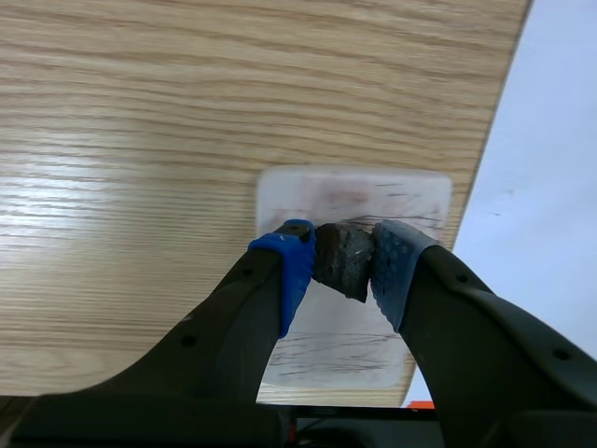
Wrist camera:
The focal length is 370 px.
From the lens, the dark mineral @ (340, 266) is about 139 mm away.
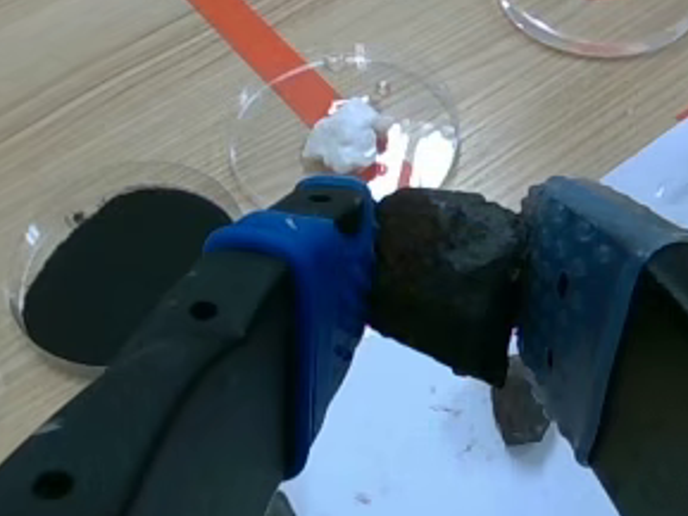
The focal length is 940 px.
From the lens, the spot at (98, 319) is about 327 mm away.
